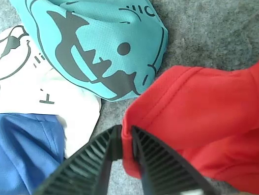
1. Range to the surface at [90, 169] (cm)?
around 9.5 centimetres
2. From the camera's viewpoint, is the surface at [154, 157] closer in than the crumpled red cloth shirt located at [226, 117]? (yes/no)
yes
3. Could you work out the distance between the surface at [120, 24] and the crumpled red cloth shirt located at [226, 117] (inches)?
around 4.0 inches
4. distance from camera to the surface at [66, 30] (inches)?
around 6.4 inches
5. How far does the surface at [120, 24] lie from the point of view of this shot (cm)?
around 16.6 centimetres
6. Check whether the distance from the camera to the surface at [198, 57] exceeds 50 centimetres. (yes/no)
no
